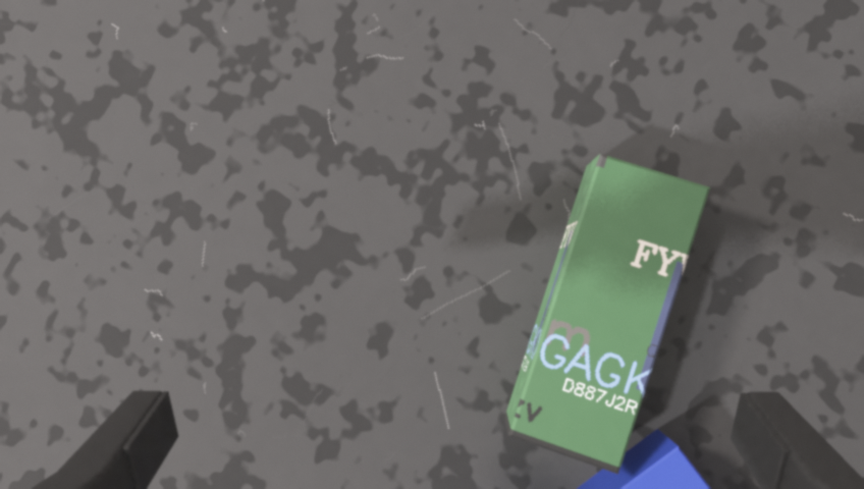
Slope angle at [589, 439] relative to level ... 0°
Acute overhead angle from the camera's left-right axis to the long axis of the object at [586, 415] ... 72°
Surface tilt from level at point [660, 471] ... 1°
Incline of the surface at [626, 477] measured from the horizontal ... 89°
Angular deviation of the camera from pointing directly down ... 5°
